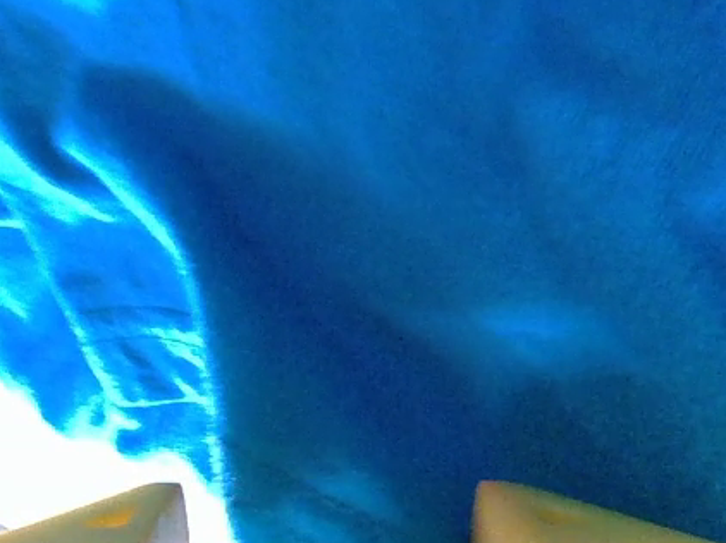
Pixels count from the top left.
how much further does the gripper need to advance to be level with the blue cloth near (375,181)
22 mm in the pointing direction.
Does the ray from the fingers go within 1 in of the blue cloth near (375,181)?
No.
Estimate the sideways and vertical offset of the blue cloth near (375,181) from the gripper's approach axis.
It's 6 mm to the right and 41 mm up.
